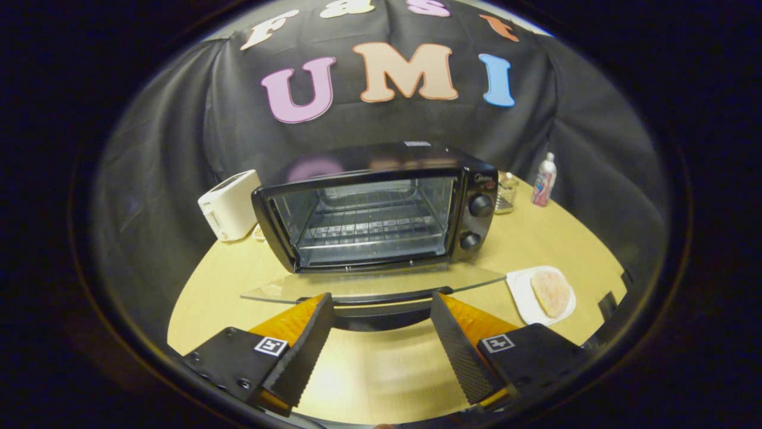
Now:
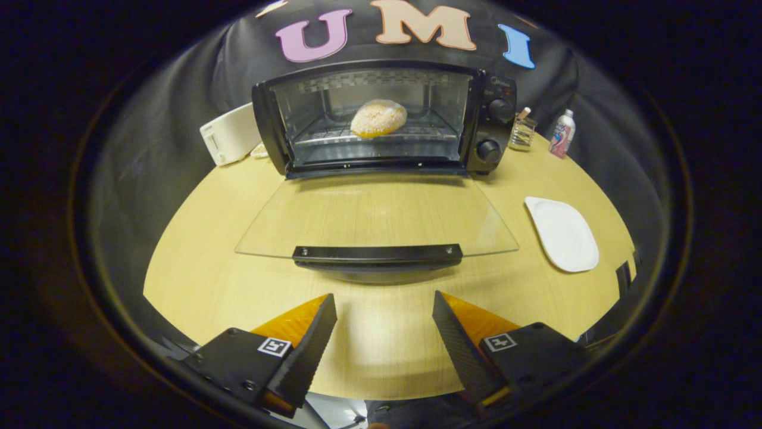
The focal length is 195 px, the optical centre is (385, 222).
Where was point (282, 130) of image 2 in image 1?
[286, 235]
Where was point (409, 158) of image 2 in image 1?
[402, 257]
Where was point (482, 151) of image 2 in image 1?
[465, 245]
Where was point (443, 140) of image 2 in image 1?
[431, 238]
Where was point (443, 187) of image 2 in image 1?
[432, 274]
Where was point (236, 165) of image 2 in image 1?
[239, 244]
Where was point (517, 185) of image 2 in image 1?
[499, 259]
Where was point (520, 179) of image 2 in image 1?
[502, 251]
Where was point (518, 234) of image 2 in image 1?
[498, 309]
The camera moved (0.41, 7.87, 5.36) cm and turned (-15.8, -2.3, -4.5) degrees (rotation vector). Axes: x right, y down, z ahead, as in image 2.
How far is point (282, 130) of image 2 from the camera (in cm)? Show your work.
Same point in image 1: (286, 235)
Lens distortion: too large to triangulate
Estimated depth ~ 20.4 cm
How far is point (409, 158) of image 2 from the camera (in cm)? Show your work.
Same point in image 1: (402, 257)
Lens distortion: too large to triangulate
Estimated depth ~ 24.7 cm
